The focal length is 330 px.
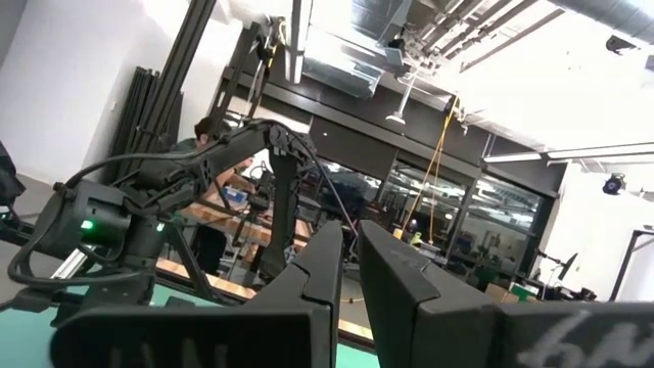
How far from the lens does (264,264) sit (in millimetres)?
714

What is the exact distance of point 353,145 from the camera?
212.79 inches

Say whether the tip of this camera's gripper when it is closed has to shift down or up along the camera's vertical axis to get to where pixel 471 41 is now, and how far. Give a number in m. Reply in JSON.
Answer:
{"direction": "up", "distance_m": 1.645}

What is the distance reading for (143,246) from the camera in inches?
15.53

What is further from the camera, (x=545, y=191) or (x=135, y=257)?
(x=545, y=191)

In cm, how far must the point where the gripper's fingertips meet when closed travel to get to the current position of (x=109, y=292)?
36.0

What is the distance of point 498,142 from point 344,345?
5578mm

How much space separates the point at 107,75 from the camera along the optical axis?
4.11 m

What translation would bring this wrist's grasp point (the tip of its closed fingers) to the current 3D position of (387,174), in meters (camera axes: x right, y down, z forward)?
(0.954, -0.174, 5.312)

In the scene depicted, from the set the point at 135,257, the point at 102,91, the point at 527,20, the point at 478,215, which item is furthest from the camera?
the point at 478,215

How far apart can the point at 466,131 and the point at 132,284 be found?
19.133 feet

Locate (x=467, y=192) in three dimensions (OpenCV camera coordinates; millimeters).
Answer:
(2281, 143, 5474)

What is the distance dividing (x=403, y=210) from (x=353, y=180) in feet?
3.09

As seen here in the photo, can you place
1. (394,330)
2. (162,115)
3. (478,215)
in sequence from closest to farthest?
1. (394,330)
2. (162,115)
3. (478,215)

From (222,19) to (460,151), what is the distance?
4.16m

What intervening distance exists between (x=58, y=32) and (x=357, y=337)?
4847 millimetres

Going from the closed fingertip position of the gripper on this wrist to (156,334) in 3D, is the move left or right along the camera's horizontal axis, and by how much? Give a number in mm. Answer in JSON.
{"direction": "left", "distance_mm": 29}

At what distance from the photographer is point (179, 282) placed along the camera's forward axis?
33.95 inches

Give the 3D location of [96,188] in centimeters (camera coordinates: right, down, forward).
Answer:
(-24.5, 0.5, 35.2)

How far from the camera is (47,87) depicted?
151.20 inches

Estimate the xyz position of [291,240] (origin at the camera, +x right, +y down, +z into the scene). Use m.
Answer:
(-0.073, 0.114, 0.675)

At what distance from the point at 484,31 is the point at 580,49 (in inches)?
37.83

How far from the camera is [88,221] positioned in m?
0.35

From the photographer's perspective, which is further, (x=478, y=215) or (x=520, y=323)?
(x=478, y=215)

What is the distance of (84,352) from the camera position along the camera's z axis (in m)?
0.04

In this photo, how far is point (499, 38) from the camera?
373.5cm

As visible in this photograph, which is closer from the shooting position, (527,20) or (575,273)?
(527,20)
